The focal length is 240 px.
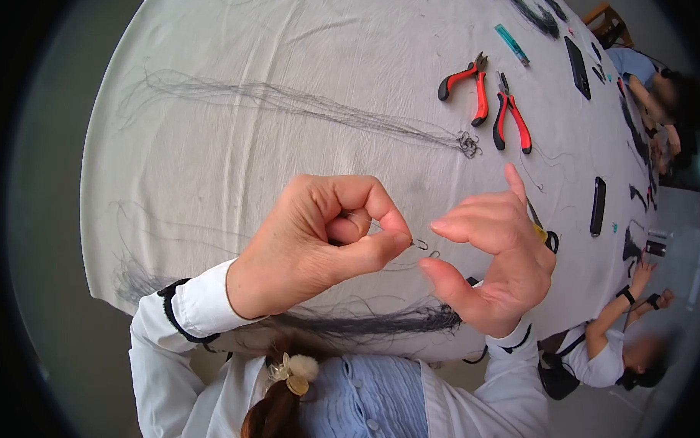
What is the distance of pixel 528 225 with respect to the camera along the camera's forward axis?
107 mm

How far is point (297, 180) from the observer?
0.12 m

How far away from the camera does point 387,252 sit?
117mm

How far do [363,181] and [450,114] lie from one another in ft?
0.61

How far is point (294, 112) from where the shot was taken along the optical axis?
0.725ft

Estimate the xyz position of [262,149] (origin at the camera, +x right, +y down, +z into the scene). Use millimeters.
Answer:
(-90, -70, 223)

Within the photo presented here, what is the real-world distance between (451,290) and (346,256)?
62 millimetres

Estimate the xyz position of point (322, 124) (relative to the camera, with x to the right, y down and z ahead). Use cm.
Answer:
(-2.9, -9.6, 22.6)

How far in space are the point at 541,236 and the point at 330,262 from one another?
34.5 centimetres

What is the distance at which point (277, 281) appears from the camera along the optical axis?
11.0cm

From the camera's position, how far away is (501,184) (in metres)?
0.26

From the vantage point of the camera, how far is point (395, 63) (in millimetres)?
225

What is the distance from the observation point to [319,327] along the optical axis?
0.835 ft

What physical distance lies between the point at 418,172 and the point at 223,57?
0.886 ft

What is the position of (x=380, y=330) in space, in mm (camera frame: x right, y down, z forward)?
(35, 136, 263)

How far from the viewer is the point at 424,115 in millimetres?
239

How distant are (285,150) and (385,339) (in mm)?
251
